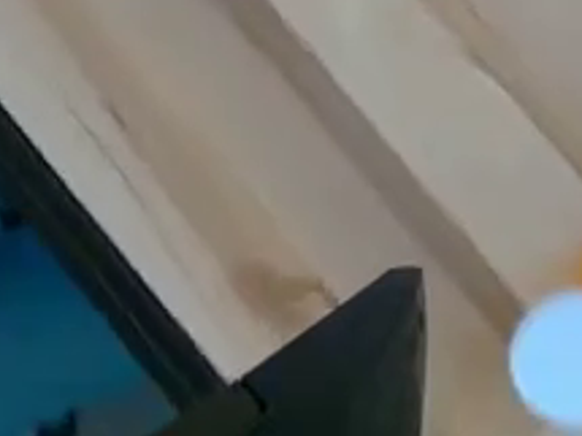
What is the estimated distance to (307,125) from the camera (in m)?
0.26

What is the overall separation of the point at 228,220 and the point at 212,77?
0.04 m

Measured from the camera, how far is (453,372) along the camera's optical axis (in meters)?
0.25

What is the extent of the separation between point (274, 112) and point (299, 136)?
0.033 feet

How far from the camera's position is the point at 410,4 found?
23.0 centimetres

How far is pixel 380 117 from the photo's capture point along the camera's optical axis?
24.3 cm

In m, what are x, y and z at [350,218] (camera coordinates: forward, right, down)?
(0.255, 0.018, 0.000)

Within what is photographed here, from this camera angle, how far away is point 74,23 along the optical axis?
0.29 metres

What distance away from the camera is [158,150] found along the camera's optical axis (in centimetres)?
28.3

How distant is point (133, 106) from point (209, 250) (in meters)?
0.05

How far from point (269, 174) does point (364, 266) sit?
0.04 m

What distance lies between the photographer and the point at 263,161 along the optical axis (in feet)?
0.87

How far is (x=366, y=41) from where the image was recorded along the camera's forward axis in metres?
0.24

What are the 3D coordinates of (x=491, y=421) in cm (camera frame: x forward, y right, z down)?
(25.0, 5.7, 5.8)

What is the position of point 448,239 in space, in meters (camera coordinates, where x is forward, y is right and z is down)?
(0.242, 0.043, 0.006)

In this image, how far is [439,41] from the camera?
0.23 meters
